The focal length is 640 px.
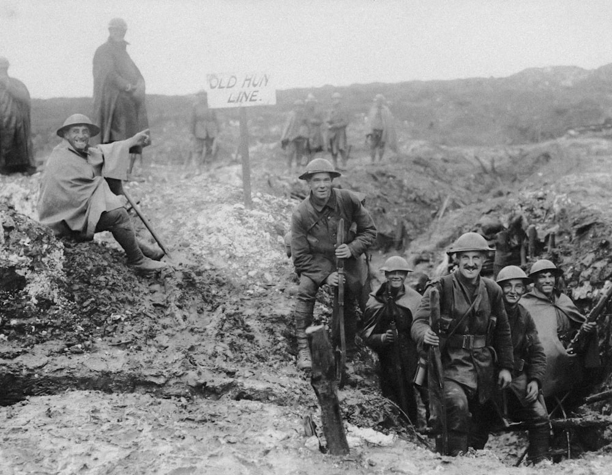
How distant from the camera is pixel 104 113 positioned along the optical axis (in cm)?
950

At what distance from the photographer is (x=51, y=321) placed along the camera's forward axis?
19.6 feet

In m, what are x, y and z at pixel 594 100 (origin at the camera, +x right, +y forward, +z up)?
(12.34, 27.56, 5.85)

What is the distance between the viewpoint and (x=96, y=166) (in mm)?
6754

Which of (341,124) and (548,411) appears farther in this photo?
(341,124)

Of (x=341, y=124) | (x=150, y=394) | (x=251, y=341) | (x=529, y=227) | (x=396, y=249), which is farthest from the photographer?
(x=341, y=124)

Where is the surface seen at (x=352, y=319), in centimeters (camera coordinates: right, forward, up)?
(48, 655, -84)

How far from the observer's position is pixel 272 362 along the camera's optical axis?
6.27 m

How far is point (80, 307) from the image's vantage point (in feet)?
20.4

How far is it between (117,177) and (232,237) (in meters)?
1.94

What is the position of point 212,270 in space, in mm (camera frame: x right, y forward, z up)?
(-1096, 7570, -384)

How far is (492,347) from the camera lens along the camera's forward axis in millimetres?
5609

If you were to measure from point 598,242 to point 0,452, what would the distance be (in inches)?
280

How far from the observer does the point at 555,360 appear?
662 centimetres

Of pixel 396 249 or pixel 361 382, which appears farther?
pixel 396 249

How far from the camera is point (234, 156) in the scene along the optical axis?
77.2ft

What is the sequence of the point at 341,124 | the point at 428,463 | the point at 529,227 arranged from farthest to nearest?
the point at 341,124 → the point at 529,227 → the point at 428,463

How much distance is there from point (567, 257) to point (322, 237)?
4078 millimetres

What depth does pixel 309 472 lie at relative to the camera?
4.36 metres

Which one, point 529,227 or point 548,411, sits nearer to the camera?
point 548,411

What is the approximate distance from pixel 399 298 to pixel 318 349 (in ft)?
7.90

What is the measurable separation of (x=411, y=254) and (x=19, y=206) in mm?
6517

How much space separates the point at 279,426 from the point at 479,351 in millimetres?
1825
